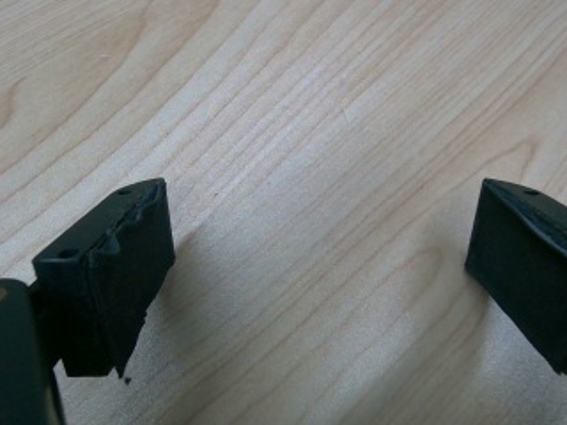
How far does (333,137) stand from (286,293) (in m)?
0.05

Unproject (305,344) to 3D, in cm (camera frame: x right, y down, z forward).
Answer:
(0.5, 3.2, 9.2)

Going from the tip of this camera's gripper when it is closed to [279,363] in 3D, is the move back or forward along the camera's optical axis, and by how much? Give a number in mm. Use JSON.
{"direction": "back", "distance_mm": 21}

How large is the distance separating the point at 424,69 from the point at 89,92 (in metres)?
0.11

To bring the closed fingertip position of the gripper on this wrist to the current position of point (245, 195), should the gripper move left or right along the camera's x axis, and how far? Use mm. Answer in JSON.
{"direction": "left", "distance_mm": 24}

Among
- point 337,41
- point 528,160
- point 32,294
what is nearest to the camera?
point 32,294

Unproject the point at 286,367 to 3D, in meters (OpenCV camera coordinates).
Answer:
(0.001, 0.036, 0.090)

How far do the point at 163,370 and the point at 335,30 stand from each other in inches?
4.71

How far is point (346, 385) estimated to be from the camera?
3.47 inches

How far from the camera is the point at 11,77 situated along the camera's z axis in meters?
0.13

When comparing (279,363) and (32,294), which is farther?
(279,363)

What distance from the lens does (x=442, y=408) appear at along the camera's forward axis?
85 millimetres

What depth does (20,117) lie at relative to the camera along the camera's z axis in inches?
4.79

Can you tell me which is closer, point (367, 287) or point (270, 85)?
point (367, 287)

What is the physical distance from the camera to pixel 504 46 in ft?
0.43

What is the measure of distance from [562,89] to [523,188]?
6.5 cm

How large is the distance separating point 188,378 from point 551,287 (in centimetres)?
7.8

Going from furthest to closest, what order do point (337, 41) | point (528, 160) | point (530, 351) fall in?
point (337, 41)
point (528, 160)
point (530, 351)

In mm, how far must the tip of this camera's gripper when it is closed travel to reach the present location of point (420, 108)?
47

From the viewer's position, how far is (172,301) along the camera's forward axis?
0.10 metres

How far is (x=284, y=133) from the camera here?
0.384 ft

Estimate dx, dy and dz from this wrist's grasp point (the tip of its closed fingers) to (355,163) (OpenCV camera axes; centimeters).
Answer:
(0.8, -1.6, 0.1)

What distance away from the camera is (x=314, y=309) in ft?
0.31

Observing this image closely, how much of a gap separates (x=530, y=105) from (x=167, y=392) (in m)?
0.13

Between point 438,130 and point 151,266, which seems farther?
point 438,130

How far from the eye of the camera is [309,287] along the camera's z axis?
0.10 m

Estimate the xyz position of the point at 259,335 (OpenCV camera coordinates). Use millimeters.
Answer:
(-6, 30, 93)
